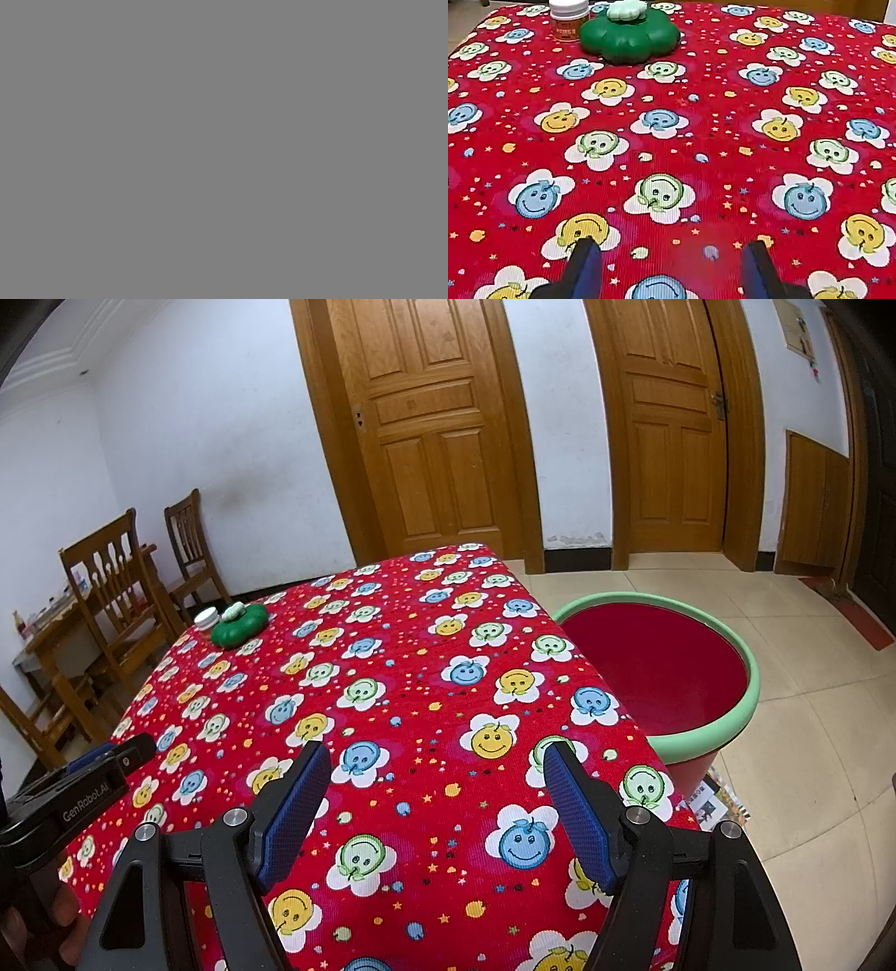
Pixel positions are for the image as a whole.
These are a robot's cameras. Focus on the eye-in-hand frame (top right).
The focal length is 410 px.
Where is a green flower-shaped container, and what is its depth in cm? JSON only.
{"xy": [628, 34], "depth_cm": 35.9}
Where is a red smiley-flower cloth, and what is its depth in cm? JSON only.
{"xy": [715, 131], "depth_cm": 28.8}
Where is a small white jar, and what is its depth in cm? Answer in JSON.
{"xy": [569, 14], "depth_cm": 37.8}
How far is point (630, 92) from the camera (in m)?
0.326
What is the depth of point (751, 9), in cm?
46.5
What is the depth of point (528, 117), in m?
0.293
